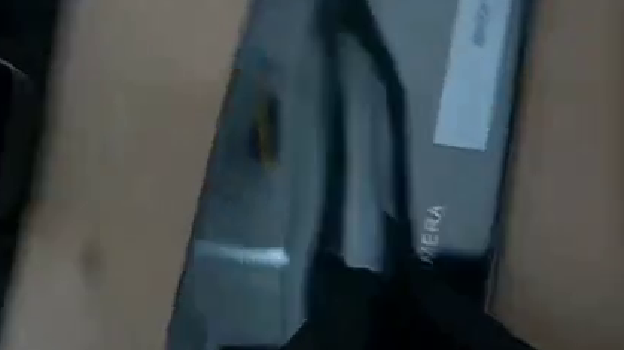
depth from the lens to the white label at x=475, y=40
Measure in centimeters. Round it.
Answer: 11 cm
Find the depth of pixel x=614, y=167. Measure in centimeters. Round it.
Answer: 10 cm
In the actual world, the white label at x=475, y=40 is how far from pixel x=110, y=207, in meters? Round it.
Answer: 0.10 m
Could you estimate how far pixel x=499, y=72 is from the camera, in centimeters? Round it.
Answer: 11 cm
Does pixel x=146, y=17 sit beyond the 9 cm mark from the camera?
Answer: Yes
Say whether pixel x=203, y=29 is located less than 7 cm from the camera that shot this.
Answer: No
